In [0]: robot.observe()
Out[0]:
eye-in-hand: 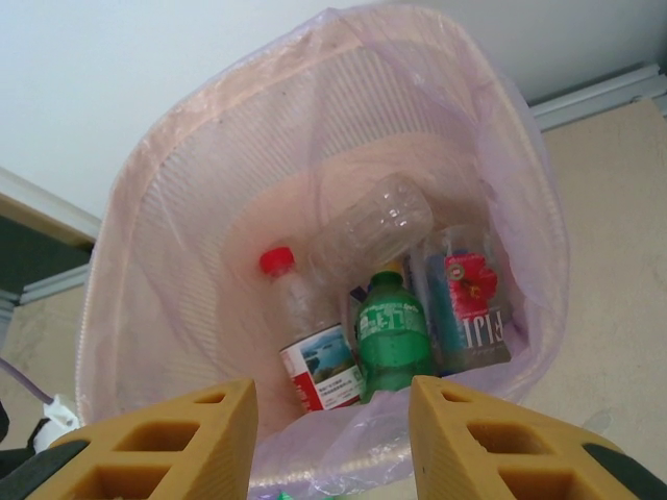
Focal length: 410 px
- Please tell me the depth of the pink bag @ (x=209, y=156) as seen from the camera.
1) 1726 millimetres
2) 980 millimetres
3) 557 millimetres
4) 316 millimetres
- 4)
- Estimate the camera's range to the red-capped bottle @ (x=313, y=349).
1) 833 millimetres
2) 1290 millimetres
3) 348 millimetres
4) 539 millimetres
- 3)
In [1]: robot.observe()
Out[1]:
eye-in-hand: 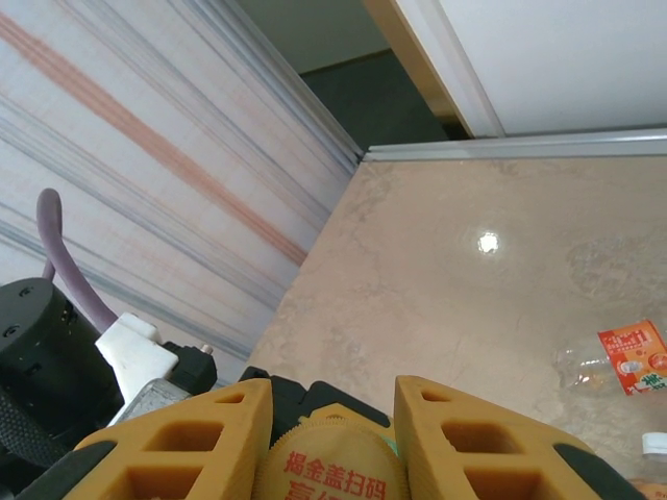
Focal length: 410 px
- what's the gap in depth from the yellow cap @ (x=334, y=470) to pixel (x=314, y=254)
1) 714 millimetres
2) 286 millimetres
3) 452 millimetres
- 1)
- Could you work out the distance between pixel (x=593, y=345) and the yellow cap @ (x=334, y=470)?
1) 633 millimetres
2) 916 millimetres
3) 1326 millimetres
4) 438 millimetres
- 4)
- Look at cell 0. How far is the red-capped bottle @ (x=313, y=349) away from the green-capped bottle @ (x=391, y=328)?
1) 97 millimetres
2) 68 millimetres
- 2)
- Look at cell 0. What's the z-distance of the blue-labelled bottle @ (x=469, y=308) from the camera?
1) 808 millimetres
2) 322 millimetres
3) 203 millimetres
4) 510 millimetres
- 2)
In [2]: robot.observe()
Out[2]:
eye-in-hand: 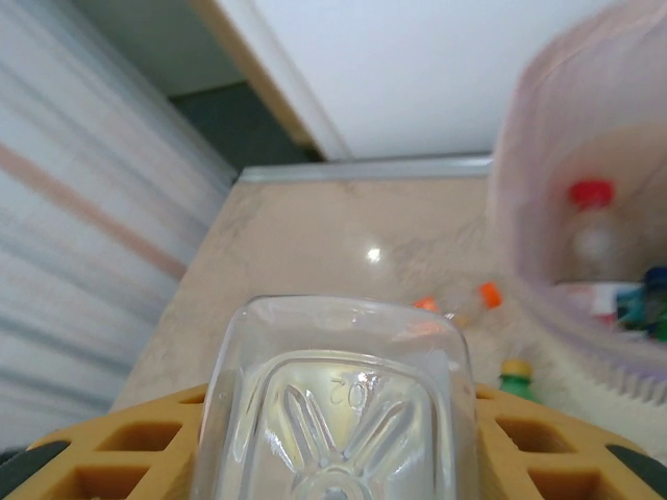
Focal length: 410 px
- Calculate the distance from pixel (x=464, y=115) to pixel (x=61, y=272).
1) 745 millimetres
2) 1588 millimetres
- 1)
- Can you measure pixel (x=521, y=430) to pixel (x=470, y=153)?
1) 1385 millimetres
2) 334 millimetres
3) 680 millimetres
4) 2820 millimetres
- 3)
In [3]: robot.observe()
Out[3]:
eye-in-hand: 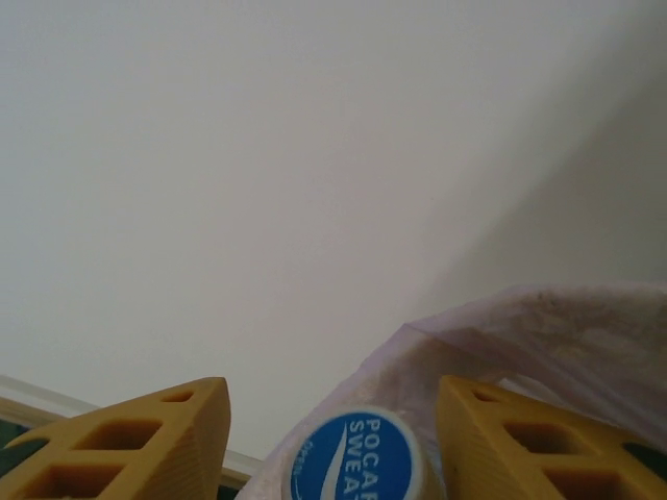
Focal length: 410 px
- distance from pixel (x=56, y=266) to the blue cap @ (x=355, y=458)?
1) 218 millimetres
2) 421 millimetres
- 2)
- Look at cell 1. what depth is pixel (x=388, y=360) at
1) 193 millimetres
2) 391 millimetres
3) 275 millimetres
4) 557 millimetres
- 4)
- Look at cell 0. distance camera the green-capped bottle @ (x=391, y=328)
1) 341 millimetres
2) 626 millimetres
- 1)
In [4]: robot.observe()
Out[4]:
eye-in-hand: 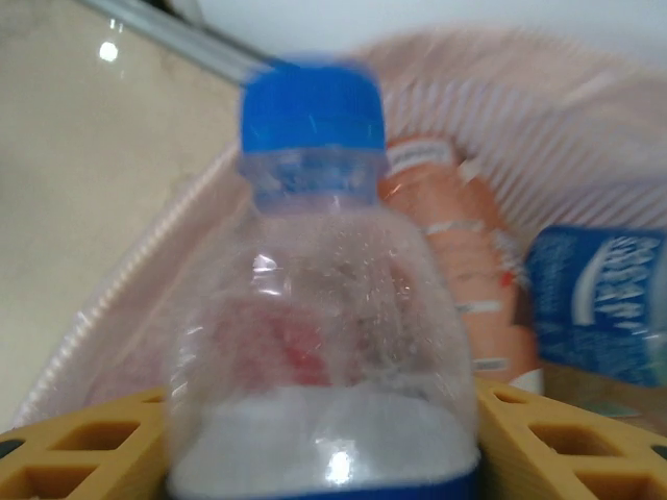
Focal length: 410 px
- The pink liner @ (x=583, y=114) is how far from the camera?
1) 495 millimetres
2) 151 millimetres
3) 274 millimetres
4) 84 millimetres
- 2)
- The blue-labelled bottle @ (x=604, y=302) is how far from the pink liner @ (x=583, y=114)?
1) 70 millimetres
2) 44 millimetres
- 1)
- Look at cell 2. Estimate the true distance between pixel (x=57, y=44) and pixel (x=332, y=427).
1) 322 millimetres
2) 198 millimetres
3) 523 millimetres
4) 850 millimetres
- 4)
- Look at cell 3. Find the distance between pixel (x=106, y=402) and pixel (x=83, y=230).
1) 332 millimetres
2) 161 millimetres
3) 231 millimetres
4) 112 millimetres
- 1)
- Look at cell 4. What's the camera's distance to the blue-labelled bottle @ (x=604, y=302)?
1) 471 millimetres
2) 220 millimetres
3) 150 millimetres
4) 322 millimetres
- 3)
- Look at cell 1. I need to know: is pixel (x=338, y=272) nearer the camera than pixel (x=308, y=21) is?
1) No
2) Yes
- 2)
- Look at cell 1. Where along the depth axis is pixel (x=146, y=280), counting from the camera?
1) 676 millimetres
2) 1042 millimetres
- 1)
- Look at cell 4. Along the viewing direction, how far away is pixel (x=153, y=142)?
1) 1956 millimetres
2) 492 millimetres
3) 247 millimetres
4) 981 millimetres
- 2)
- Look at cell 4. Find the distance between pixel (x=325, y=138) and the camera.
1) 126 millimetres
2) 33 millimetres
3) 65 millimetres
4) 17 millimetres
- 3)
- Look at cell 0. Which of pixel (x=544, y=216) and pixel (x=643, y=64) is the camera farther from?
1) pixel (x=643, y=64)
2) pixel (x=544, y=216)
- 1)
